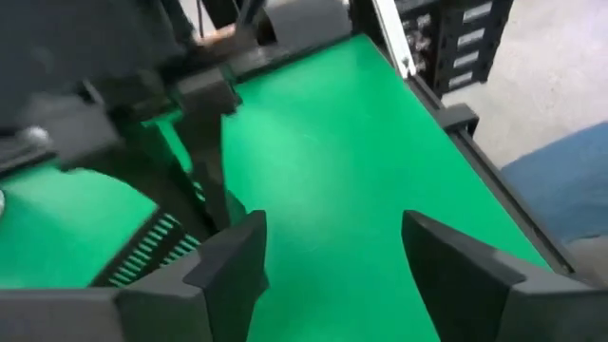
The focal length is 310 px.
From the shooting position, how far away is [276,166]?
1.177ft

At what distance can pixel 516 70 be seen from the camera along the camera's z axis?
4.599ft

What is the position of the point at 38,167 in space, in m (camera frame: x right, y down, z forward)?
(-0.412, -0.009, 0.467)

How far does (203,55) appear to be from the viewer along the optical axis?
0.130m

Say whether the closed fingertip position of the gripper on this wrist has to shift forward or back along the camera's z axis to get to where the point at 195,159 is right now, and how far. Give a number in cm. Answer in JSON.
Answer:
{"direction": "forward", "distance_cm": 3.1}

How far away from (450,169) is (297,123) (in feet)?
0.609

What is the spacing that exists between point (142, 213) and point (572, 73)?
1718 mm

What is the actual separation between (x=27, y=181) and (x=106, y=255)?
0.233m

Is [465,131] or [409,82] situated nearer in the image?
[465,131]

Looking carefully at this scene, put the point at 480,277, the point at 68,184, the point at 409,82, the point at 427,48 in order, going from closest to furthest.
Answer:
the point at 480,277 → the point at 409,82 → the point at 68,184 → the point at 427,48

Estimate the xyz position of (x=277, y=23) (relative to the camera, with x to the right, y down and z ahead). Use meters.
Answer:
(-0.011, -0.059, 0.121)

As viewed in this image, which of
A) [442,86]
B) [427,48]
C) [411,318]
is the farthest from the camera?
[442,86]

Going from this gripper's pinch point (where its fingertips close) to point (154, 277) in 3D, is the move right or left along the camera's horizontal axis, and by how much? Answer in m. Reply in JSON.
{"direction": "left", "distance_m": 0.041}

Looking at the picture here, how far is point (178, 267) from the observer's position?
6.7 centimetres

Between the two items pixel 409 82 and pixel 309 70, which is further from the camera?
pixel 309 70

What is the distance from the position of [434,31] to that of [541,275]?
20.97 inches

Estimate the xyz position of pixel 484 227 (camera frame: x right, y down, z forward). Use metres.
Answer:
(0.154, 0.047, 0.265)

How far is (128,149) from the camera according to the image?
0.128m

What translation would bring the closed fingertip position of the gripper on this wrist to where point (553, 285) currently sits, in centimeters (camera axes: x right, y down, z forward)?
(3.5, 0.1, -5.4)

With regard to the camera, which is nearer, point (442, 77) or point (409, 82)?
point (409, 82)

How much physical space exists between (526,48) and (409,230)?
1.813 m

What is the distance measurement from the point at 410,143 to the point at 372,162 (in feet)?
0.152

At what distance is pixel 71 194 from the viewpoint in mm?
418

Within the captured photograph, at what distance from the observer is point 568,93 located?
1268 millimetres

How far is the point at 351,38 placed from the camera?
45.8 centimetres

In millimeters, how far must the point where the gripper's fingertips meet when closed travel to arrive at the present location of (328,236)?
192

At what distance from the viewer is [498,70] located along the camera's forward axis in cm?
142.7
